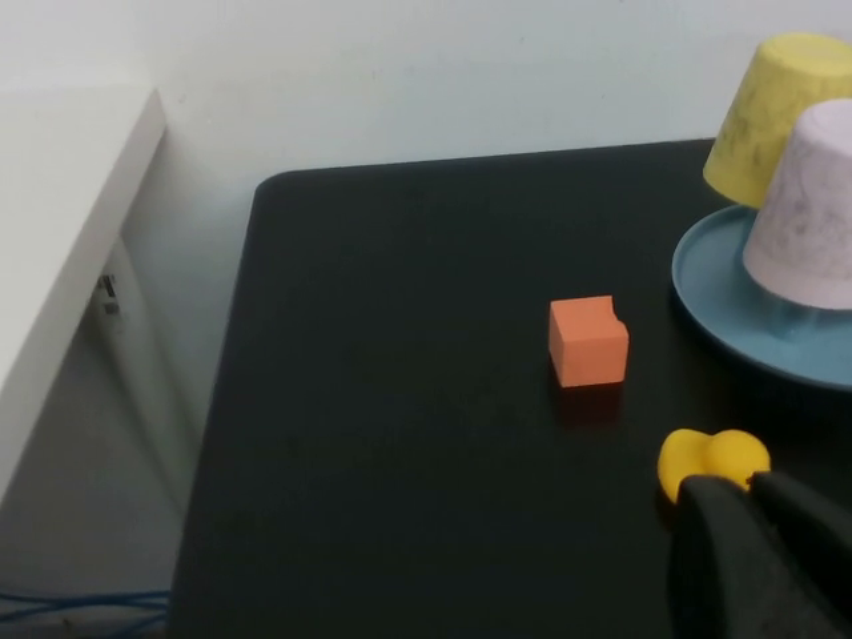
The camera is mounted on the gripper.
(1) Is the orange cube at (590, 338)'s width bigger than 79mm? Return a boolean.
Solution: False
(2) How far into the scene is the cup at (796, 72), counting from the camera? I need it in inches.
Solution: 19.3in
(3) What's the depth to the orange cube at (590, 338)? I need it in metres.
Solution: 0.501m
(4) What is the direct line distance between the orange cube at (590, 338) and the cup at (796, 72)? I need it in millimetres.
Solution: 201mm
